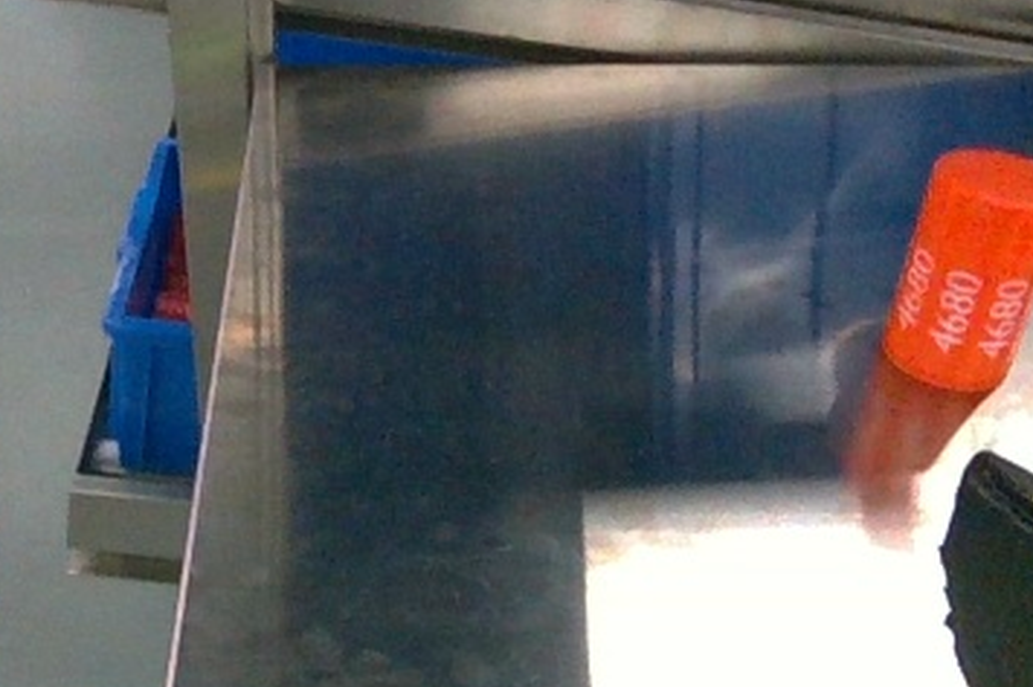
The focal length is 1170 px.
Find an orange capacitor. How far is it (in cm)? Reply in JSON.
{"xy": [996, 207], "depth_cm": 41.2}
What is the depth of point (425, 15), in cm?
74.1
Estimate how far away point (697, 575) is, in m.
0.367
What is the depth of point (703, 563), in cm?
37.1
